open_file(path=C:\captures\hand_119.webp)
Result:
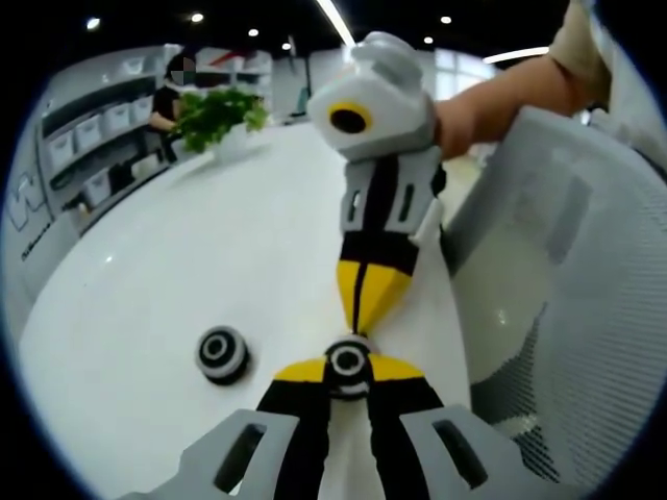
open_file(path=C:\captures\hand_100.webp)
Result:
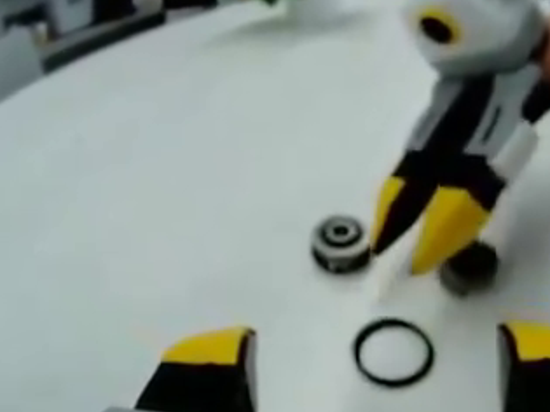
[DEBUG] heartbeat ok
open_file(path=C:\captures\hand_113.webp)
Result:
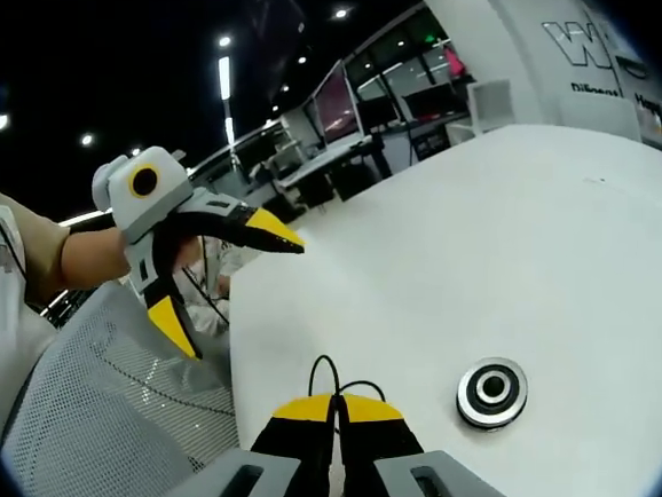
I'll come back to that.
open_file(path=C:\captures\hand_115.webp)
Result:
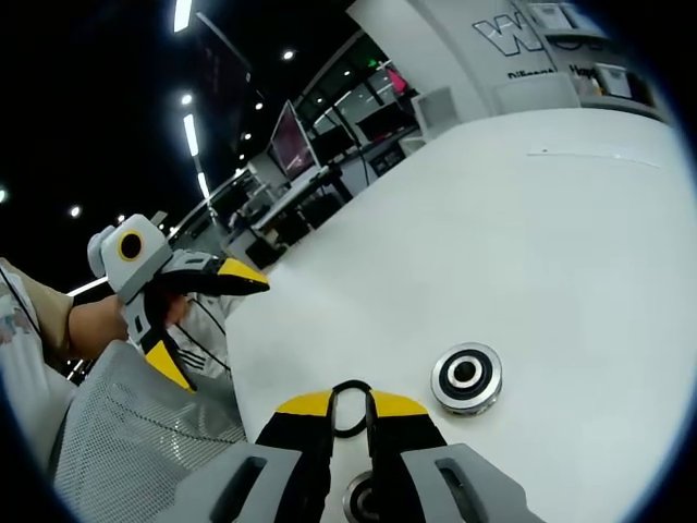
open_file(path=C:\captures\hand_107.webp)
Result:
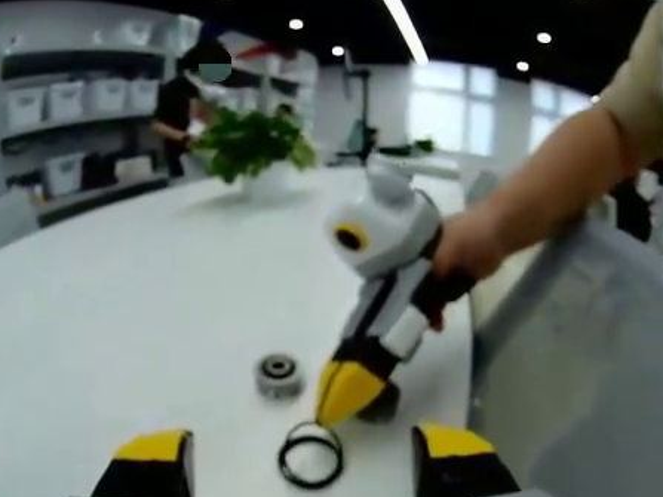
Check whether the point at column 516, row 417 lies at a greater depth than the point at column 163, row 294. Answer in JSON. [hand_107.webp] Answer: {"estimate": false}
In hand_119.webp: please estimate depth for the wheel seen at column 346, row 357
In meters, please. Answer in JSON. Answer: {"estimate_m": 0.122}
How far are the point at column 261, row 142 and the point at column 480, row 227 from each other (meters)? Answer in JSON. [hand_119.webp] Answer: {"estimate_m": 1.049}
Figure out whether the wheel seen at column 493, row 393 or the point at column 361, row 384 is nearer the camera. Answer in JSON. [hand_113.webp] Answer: {"estimate": "wheel seen at column 493, row 393"}
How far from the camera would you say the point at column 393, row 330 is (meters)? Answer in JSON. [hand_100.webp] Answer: {"estimate_m": 0.208}
